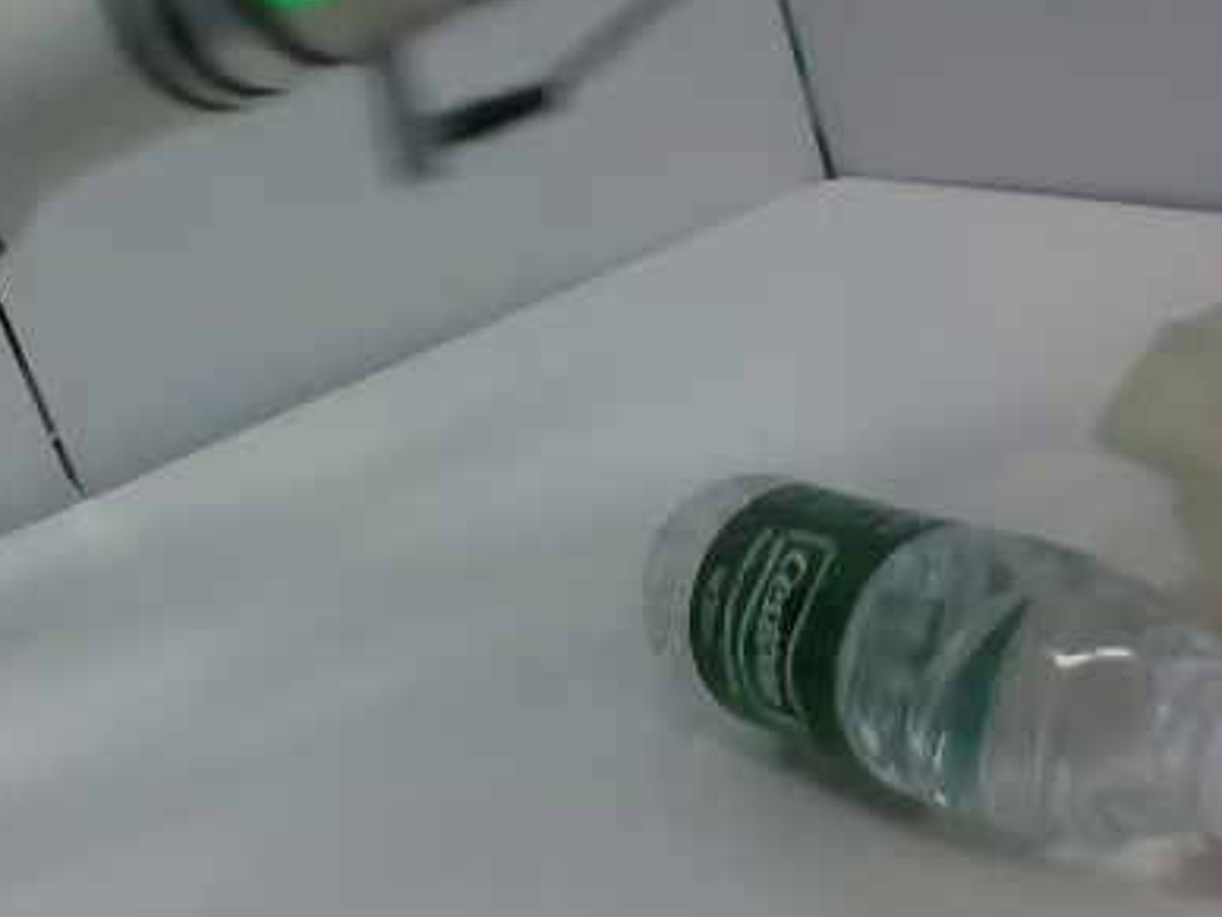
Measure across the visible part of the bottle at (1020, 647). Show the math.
Real size ≈ 5.9 cm
Opposite edges: (961, 814), (1057, 547)
Size in pixels = √((1057 - 961)² + (814 - 547)²) = 284 px
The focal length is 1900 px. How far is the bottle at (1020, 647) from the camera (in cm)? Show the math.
Depth = focal length × real size / size in pixels = 1900 × 5.9 / 284 = 39.5 cm
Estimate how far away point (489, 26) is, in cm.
89.9
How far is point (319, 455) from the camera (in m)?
0.828
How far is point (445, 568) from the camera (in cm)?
65.3
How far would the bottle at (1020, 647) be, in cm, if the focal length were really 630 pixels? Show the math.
Depth = focal length × real size / size in pixels = 630 × 5.9 / 284 = 13.1 cm
